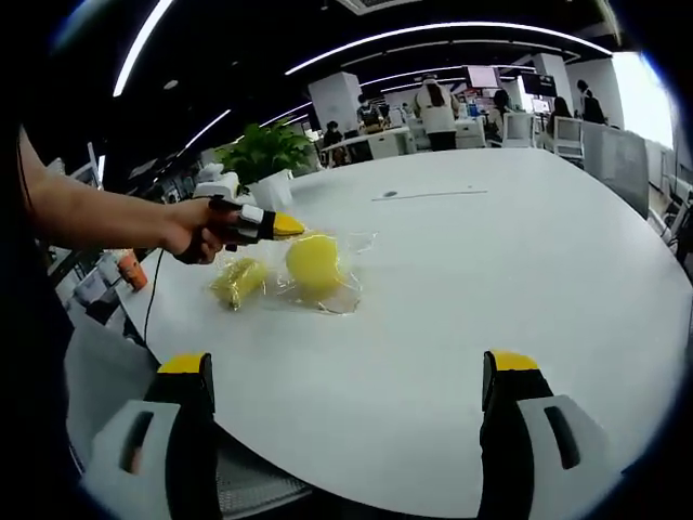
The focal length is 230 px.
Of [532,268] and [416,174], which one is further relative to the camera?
[416,174]

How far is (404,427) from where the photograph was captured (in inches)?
5.65

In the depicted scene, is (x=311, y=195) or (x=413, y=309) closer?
(x=413, y=309)

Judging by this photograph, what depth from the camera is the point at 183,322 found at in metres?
0.36

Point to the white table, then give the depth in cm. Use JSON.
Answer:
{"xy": [466, 271], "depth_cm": 27.3}

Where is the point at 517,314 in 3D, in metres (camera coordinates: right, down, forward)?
(0.182, 0.063, 0.191)

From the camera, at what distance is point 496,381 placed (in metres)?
0.07

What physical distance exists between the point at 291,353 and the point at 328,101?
611.0cm

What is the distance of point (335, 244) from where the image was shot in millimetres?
306

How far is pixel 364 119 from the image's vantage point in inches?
148.56

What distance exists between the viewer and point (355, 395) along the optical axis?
0.596 feet

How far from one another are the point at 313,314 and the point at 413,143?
324.3 cm

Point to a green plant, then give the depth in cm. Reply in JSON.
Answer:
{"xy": [266, 152], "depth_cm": 69.2}

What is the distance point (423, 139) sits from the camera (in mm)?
2734

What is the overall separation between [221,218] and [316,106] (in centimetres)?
604.3

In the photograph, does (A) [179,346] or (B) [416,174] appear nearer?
(A) [179,346]

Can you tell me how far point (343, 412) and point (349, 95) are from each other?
6063mm

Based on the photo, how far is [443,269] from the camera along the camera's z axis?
0.953ft

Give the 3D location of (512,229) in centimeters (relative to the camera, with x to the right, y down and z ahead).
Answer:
(27.7, -4.6, 31.1)
